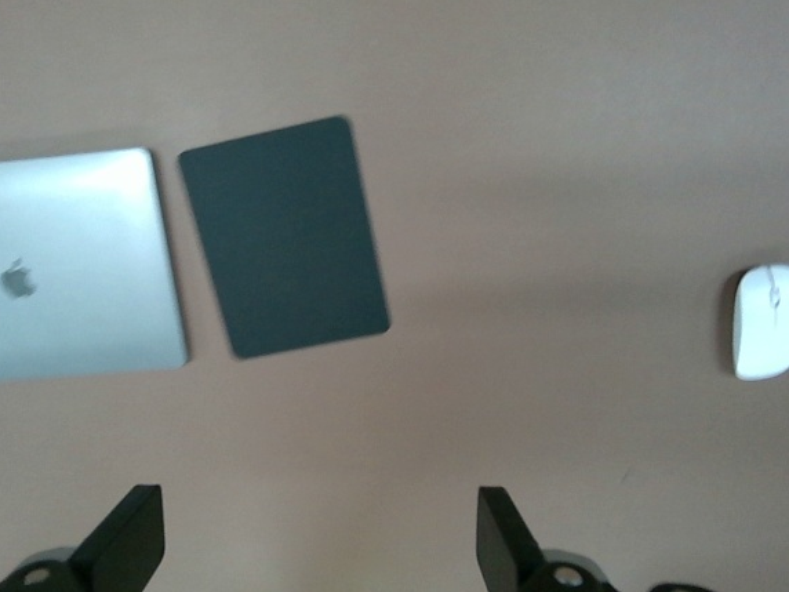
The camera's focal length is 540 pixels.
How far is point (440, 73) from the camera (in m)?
0.467
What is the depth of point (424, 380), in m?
0.546
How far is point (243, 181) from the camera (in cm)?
49.2
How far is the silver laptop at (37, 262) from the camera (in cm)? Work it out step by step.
Actual size: about 21.1 cm
Opposite edges: (29, 161), (47, 375)
Size in the image = sqrt((47 - 29)^2 + (375 - 161)^2) = 215 px
Depth = focal length * actual size / size in the image = 540 * 21.1 / 215 = 53.0 cm
